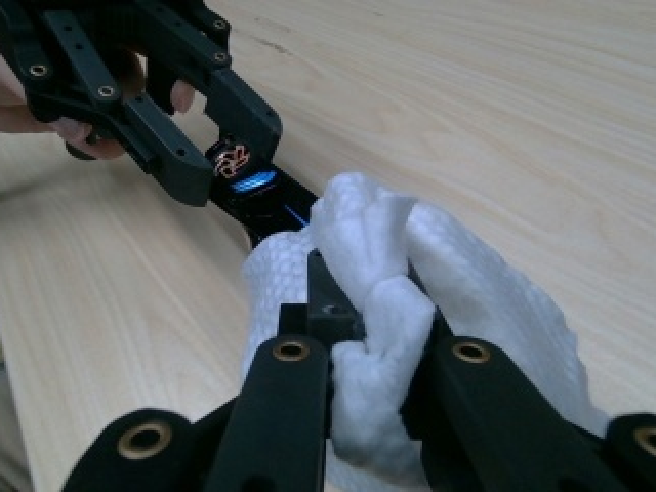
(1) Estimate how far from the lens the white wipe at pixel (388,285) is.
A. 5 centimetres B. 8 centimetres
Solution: B. 8 centimetres
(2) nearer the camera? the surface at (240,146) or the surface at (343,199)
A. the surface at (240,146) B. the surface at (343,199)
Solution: B. the surface at (343,199)
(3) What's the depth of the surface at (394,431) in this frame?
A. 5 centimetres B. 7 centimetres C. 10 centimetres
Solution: B. 7 centimetres
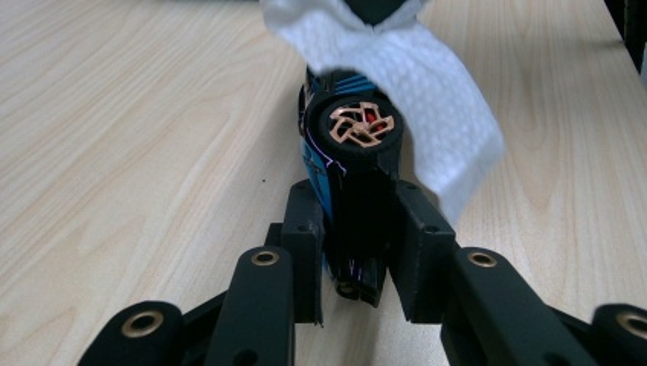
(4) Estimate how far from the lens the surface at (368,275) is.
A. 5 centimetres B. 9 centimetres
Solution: B. 9 centimetres
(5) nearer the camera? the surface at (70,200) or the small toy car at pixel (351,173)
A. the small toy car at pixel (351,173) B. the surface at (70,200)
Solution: A. the small toy car at pixel (351,173)
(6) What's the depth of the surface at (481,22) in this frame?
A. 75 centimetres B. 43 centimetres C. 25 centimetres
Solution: C. 25 centimetres
